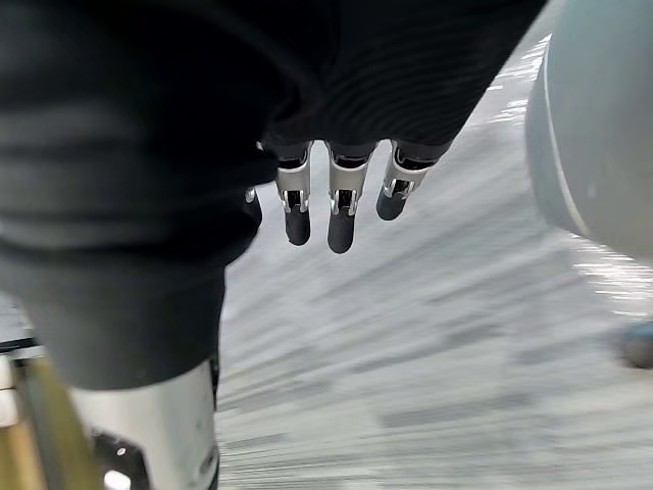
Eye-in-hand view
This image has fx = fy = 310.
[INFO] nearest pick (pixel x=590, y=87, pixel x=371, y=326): pixel x=590, y=87
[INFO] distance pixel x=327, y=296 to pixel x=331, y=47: 677 millimetres
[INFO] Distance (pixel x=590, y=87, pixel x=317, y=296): 585 millimetres
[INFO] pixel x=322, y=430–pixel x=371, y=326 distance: 316 millimetres
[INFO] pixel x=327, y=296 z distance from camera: 713 millimetres
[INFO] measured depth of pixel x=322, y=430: 754 millimetres
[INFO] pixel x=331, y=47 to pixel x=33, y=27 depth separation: 22 millimetres
